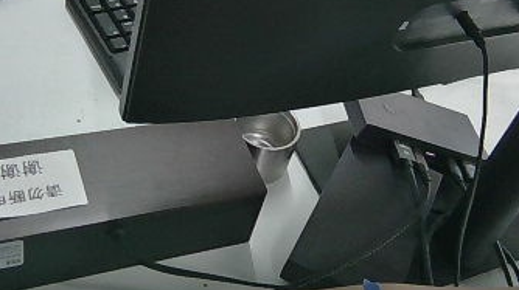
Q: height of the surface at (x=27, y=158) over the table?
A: 67 mm.
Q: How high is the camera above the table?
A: 477 mm.
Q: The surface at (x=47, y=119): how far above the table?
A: 0 mm.
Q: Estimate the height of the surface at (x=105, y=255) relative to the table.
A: 25 mm.
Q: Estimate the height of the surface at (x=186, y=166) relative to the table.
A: 68 mm.
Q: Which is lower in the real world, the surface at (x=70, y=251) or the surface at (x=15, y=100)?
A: The surface at (x=15, y=100).
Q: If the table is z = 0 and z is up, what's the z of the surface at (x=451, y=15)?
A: 210 mm.
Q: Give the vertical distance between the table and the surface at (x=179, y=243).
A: 22 mm.
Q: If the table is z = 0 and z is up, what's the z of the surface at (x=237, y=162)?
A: 67 mm.
